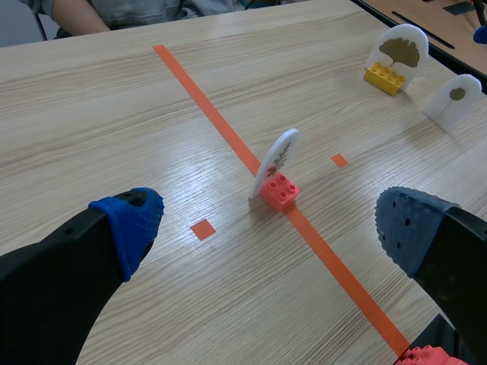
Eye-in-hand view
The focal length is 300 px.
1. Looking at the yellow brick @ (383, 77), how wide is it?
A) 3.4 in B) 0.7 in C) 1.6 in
C
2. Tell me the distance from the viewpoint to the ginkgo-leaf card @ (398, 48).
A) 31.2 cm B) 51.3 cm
B
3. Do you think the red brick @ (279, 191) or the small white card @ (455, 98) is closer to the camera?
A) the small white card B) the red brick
B
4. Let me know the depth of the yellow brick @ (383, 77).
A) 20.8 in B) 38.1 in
A
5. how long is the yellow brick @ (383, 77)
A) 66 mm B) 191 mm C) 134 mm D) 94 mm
A
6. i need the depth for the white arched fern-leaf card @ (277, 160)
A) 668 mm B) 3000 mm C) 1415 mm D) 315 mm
D
